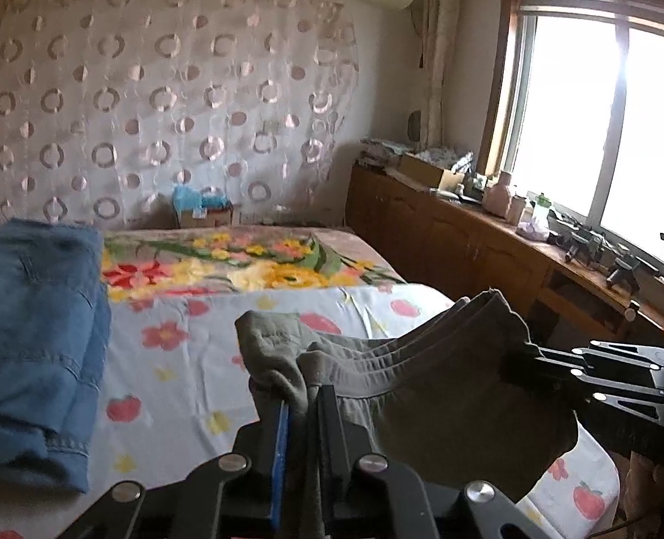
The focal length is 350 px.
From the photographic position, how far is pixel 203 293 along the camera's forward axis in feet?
3.192

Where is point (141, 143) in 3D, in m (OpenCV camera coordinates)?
(-1.033, -0.730, 1.629)

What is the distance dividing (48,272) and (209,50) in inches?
72.83

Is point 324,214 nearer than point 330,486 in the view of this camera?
No

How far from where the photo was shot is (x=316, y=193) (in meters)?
2.259

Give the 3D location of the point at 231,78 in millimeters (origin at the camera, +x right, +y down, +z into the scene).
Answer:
(-543, -1106, 1708)

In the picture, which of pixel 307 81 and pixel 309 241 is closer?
pixel 309 241

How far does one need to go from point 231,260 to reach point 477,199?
4.544 feet

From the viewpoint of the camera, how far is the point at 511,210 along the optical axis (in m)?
1.573

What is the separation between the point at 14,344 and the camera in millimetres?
173

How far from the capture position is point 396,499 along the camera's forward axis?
60mm

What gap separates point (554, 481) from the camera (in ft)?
0.823

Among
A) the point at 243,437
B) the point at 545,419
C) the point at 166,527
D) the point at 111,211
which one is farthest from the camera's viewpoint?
the point at 111,211

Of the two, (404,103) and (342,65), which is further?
(404,103)

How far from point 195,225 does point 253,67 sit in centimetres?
98.2

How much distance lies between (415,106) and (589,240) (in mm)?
1566

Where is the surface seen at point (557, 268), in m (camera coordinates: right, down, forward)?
(0.894, -0.027, 1.169)

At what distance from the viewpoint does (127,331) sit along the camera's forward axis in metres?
0.345

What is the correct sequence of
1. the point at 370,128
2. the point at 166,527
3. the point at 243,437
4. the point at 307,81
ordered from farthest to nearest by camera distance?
the point at 370,128
the point at 307,81
the point at 243,437
the point at 166,527

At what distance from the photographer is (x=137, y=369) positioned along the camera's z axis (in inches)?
11.77

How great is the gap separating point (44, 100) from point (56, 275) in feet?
6.031

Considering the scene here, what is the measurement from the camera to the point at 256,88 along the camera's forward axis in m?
1.801

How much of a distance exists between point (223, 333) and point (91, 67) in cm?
185.9
